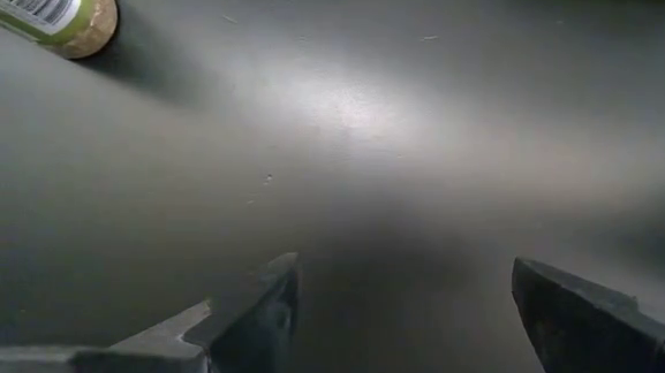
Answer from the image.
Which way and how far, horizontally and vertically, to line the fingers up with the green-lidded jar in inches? Left by 6 in, then up by 3 in.
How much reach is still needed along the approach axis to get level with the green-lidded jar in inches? 4 in.
